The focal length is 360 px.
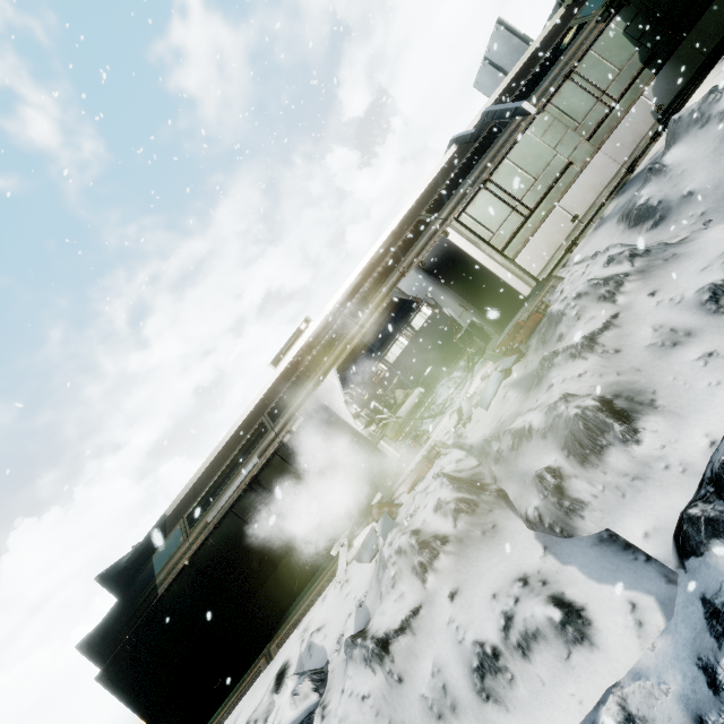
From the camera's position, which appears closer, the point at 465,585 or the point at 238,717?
the point at 465,585

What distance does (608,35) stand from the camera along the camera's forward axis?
933 centimetres

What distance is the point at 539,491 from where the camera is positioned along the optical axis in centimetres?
438

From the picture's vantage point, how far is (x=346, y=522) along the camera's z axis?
8867 mm

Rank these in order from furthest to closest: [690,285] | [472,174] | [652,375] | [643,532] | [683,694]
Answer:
[472,174] > [690,285] > [652,375] > [643,532] > [683,694]

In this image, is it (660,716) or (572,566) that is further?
(572,566)

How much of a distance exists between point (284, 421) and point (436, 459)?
420 cm

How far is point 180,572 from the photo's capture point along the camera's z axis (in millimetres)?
8859

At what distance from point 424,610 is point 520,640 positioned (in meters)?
1.35

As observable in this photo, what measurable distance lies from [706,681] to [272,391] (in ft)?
35.0

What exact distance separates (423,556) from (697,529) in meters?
2.97

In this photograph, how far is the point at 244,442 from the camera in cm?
1064

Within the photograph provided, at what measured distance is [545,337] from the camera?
6.44 m

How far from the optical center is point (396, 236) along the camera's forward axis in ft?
38.3

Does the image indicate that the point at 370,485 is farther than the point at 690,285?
Yes

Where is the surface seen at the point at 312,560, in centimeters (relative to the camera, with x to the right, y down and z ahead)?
(-120, 485, 884)

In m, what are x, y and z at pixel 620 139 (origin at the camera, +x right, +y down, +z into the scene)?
(6.57, -5.65, 9.20)

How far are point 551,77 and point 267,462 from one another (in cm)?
1271

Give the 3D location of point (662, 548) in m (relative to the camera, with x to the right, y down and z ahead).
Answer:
(2.79, 1.73, 3.37)

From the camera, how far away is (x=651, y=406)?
4.12 metres

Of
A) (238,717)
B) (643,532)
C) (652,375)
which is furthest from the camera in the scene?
(238,717)

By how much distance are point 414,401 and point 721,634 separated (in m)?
12.9

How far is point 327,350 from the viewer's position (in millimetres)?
14430
